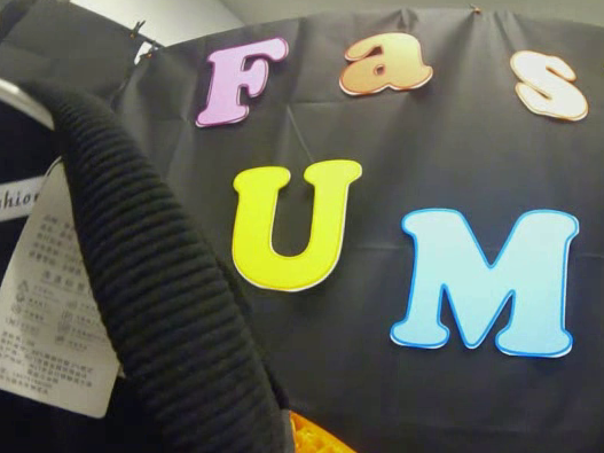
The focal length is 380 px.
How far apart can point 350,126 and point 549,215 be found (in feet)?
1.55

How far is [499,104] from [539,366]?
60.1 centimetres

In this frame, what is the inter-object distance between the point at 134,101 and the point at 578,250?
132.4cm

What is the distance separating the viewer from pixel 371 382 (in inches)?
23.67

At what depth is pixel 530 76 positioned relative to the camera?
662mm

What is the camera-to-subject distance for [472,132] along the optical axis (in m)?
0.69

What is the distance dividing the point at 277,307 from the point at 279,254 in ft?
0.41

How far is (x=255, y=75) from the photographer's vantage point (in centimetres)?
94.6

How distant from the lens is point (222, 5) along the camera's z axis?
7.689 feet

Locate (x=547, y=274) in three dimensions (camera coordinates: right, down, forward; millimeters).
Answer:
(445, 85, 546)

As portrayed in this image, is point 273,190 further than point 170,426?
Yes

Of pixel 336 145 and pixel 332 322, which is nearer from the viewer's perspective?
pixel 332 322

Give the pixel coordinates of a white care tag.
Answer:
(47,302)

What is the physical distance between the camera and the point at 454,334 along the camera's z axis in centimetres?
58.1

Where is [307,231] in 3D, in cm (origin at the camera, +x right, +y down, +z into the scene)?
(1.2, 1.0, 74.8)

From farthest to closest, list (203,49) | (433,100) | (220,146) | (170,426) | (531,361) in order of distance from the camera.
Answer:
1. (203,49)
2. (220,146)
3. (433,100)
4. (531,361)
5. (170,426)

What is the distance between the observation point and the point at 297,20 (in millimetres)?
984

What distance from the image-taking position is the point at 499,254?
0.60m
